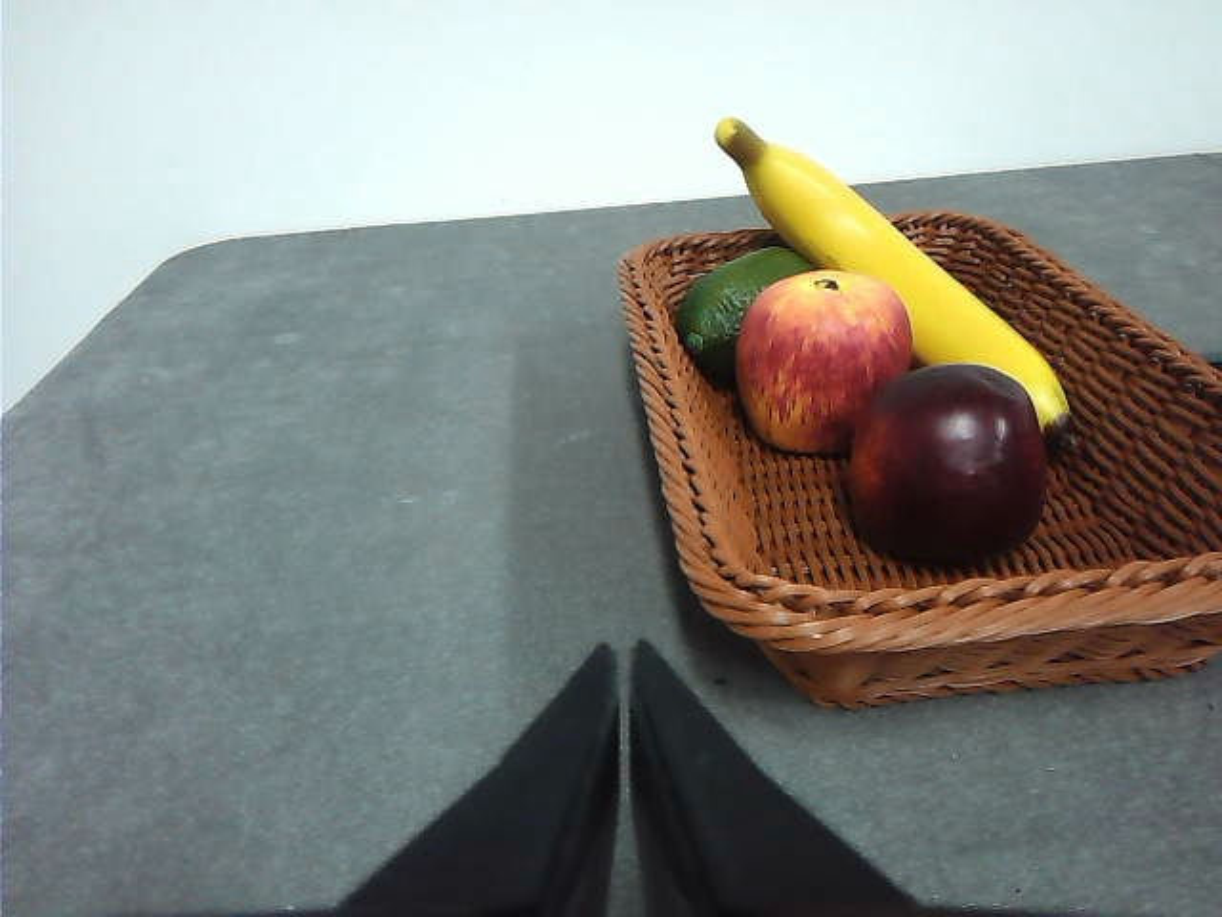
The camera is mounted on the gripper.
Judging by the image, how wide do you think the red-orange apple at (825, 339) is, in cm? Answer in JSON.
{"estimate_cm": 7}
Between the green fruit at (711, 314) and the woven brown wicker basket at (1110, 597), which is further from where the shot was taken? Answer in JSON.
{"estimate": "green fruit"}
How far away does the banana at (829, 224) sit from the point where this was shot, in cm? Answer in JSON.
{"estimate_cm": 40}
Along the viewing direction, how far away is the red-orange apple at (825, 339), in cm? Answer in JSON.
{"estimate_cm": 32}
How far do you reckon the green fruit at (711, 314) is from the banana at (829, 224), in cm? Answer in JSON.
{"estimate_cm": 7}
